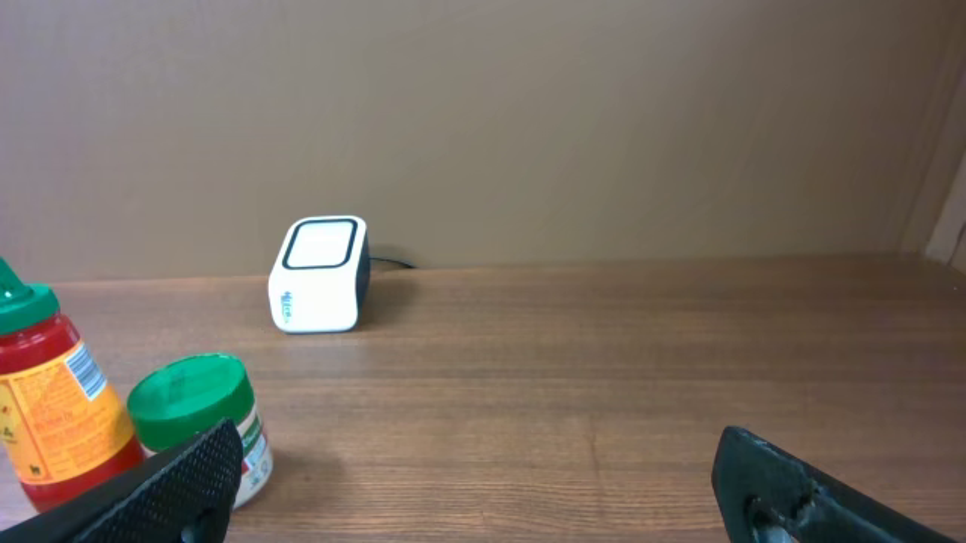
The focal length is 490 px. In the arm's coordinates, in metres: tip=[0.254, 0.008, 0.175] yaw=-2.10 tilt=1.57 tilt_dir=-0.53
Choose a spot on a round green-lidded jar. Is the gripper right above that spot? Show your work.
Round green-lidded jar: at (196, 392)
Spot straight below the gripper: below the image
Gap right in the image ≈ -0.173 m
Gap up in the image ≈ 0.159 m
Image right, in the arm's axes = (cos(yaw), sin(yaw)) = (cos(-2.10), sin(-2.10)) = (-0.505, -0.863)
Image up, in the arm's axes = (-sin(yaw), cos(yaw)) = (0.863, -0.505)
Move = gap right × image right + gap up × image up = -0.173 × (-0.505, -0.863) + 0.159 × (0.863, -0.505) = (0.225, 0.069) m
New position = tip + move = (0.254, 0.008) + (0.225, 0.069) = (0.479, 0.077) m
Length of the move = √(0.225² + 0.069²) = 0.235 m
Lined up (within 0.02 m)? 0.235 ≥ 0.02, so no
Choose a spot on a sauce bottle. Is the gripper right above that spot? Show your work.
Sauce bottle: at (68, 438)
Spot straight below the gripper: below the image
Gap right in the image ≈ -0.238 m
Gap up in the image ≈ 0.135 m
Image right, in the arm's axes = (cos(yaw), sin(yaw)) = (cos(-2.10), sin(-2.10)) = (-0.505, -0.863)
Image up, in the arm's axes = (-sin(yaw), cos(yaw)) = (0.863, -0.505)
Move = gap right × image right + gap up × image up = -0.238 × (-0.505, -0.863) + 0.135 × (0.863, -0.505) = (0.237, 0.137) m
New position = tip + move = (0.254, 0.008) + (0.237, 0.137) = (0.491, 0.145) m
Length of the move = √(0.237² + 0.137²) = 0.274 m
Lined up (within 0.02 m)? 0.274 ≥ 0.02, so no
